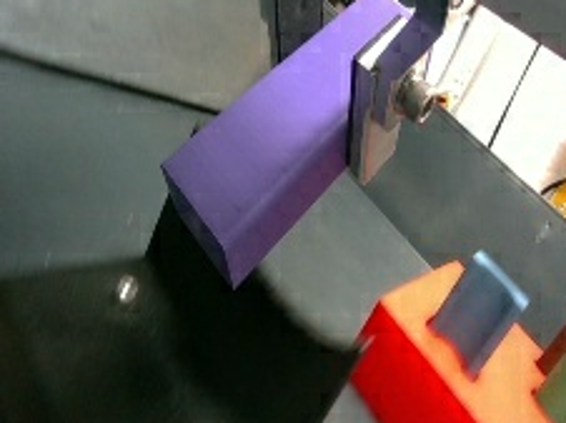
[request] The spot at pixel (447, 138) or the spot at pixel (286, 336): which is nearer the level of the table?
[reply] the spot at pixel (286, 336)
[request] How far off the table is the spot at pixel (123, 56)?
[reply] 0.020 m
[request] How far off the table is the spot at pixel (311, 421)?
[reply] 0.039 m
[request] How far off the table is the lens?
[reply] 0.147 m
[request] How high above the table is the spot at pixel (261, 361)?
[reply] 0.035 m
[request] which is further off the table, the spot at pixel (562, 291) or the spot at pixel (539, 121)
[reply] the spot at pixel (539, 121)
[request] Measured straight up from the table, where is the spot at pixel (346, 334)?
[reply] 0.000 m
